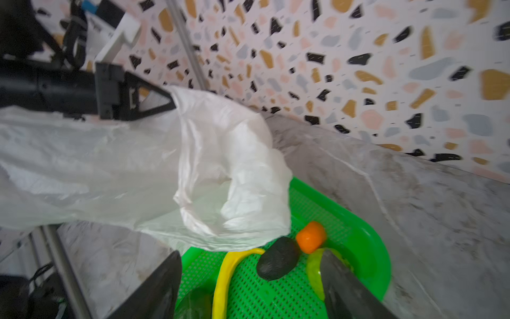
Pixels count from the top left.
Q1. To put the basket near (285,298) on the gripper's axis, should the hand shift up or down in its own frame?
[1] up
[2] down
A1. 2

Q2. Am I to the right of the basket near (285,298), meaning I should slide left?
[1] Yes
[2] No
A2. 2

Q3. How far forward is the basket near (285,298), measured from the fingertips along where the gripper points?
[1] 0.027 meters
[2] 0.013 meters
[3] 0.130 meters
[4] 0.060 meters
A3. 3

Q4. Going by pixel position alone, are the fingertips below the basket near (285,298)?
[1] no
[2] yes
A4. 1

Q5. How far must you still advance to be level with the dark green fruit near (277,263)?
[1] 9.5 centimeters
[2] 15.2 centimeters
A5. 2

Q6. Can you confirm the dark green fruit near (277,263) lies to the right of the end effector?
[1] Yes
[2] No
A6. 1

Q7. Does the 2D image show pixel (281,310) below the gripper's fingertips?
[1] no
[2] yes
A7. 2

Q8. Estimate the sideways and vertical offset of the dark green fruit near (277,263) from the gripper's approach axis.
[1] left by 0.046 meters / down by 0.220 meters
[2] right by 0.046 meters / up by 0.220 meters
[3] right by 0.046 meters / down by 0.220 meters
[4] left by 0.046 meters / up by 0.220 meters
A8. 3

